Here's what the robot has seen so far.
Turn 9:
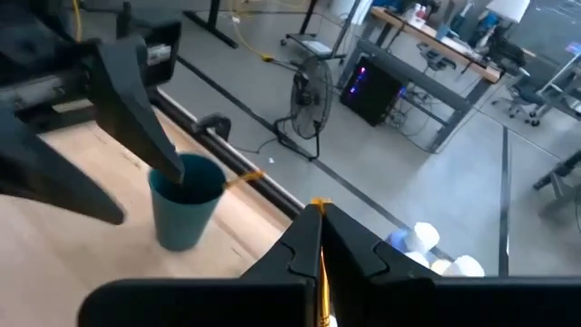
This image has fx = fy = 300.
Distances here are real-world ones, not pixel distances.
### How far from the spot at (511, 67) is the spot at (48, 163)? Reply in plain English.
The distance is about 3.32 m.

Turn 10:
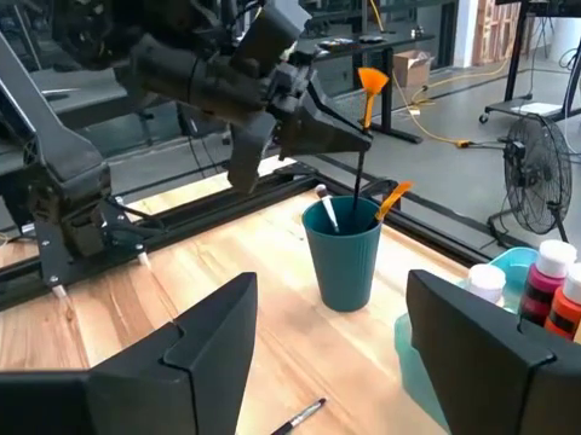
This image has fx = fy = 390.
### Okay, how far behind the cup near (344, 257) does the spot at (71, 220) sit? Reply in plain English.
I'd say 0.12 m.

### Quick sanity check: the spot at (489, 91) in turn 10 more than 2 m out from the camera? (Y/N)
Y

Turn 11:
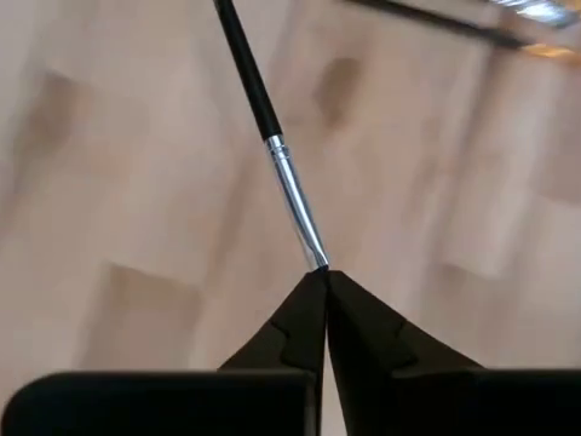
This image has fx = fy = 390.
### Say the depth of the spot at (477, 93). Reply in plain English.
The spot at (477, 93) sits about 0.19 m away.

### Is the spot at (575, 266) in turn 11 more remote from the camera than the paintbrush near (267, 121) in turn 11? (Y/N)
Y

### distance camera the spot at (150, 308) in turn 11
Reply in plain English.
Looks like 0.16 m.

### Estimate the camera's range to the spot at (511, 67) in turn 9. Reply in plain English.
I'd say 2.60 m.

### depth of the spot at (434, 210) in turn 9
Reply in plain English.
I'd estimate 2.20 m.

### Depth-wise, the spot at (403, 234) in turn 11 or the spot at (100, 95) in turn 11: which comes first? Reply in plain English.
The spot at (100, 95) in turn 11, it seems.

